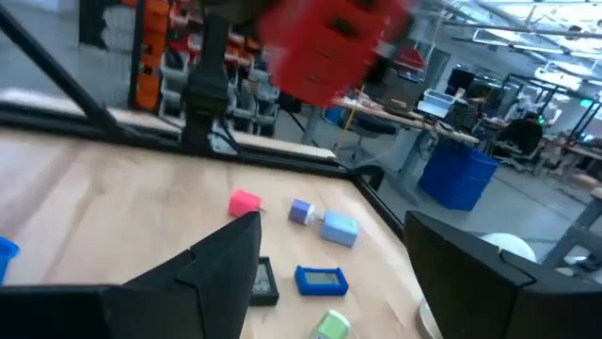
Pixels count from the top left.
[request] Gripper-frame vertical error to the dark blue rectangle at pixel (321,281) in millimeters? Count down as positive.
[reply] 205
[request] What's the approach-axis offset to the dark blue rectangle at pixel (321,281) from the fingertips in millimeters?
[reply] 208
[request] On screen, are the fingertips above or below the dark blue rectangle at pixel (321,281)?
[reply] above
